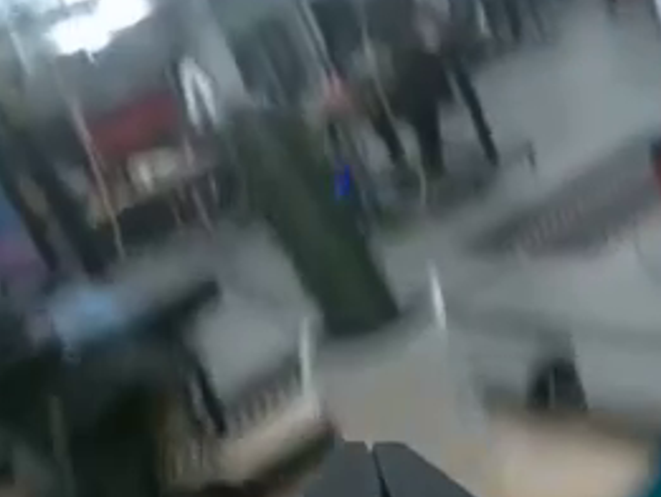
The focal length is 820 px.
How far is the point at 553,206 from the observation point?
169.22 inches

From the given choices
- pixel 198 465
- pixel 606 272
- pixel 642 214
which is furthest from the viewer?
pixel 642 214

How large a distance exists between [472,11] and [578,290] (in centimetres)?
220.8

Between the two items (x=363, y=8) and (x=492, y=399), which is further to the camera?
(x=363, y=8)

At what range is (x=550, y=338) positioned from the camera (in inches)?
117.25

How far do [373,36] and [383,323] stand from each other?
4222 millimetres

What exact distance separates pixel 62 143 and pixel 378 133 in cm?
174.6

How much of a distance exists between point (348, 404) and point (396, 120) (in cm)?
423.4

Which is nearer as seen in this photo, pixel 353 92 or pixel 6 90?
pixel 6 90

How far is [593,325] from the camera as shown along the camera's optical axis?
2946 mm

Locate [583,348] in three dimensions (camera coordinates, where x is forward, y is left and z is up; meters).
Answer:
(2.805, -0.854, -0.343)

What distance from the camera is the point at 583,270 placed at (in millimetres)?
3448

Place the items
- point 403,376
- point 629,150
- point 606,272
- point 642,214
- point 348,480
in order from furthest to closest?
point 629,150 → point 642,214 → point 606,272 → point 403,376 → point 348,480

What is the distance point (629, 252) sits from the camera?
3419 mm

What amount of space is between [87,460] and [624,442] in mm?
447

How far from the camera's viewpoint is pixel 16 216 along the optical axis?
1079mm

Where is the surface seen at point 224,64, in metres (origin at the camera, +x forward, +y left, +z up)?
(4.492, 0.575, 0.973)

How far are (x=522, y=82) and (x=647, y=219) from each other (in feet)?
5.330

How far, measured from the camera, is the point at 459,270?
405.7cm

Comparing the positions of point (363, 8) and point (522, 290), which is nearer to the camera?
point (522, 290)

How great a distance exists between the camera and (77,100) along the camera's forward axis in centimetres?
426.2

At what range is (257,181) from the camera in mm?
683

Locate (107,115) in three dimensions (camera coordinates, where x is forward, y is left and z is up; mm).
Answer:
(4310, 1164, 686)
